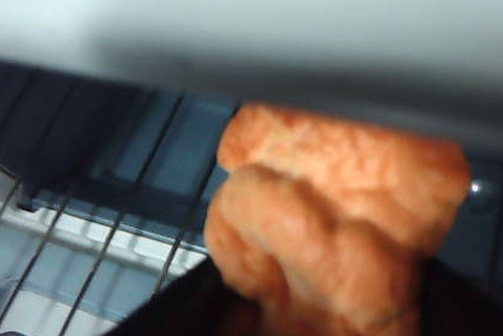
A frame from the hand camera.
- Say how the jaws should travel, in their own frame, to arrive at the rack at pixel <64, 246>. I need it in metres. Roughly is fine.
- left by 0.10 metres; down by 0.05 metres; forward by 0.09 metres
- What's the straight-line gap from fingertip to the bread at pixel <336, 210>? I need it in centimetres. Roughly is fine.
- 3 centimetres
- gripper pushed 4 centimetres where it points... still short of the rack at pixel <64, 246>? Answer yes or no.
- yes
